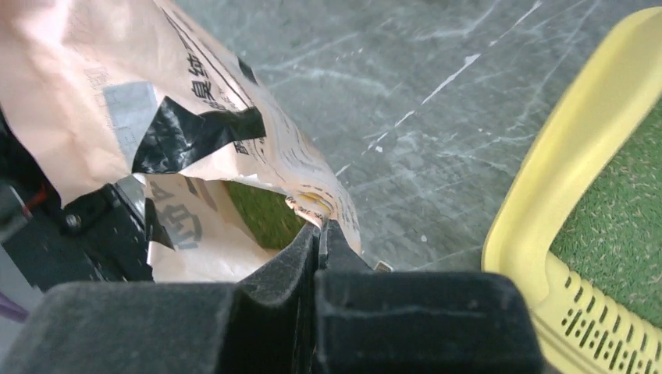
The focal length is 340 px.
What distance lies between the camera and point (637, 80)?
0.260m

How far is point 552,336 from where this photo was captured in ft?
0.883

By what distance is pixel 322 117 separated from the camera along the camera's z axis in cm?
40.1

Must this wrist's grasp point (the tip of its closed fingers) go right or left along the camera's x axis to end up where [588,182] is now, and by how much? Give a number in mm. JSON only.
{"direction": "right", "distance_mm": 202}

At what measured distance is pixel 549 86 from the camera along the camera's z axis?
0.408m

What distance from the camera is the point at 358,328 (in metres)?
0.031

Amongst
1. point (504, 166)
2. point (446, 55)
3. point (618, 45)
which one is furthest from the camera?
point (446, 55)

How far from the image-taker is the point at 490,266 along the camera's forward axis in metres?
0.287

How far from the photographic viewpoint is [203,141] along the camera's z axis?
0.471 ft

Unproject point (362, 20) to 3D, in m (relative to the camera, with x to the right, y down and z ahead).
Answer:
(0.032, -0.208, 0.426)

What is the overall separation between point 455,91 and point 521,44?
0.109m

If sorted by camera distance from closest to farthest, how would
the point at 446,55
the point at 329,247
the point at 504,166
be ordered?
the point at 329,247
the point at 504,166
the point at 446,55

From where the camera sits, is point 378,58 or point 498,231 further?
point 378,58

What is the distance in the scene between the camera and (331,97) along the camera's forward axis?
40.6 centimetres

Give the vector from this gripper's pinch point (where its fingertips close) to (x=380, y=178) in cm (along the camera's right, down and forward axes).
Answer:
(5.5, -2.6, 23.7)

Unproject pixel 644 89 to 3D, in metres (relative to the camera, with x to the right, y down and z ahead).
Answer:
(0.230, -0.071, 0.251)

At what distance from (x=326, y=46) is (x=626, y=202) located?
0.380 m

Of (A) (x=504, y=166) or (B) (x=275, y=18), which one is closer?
(A) (x=504, y=166)

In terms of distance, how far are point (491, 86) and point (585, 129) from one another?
15.1cm

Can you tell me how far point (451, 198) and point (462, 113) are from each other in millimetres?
104

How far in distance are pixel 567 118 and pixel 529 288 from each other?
0.524 feet

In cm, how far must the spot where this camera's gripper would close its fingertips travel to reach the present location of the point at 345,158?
24.7

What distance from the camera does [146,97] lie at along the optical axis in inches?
5.46

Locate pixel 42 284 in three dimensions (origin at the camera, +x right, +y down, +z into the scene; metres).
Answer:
(-0.316, 0.107, 0.359)

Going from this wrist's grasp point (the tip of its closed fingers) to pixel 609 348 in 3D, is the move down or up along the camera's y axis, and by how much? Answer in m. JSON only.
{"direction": "down", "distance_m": 0.111}

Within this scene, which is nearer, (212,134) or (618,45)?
(212,134)

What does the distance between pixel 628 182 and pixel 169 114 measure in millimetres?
445
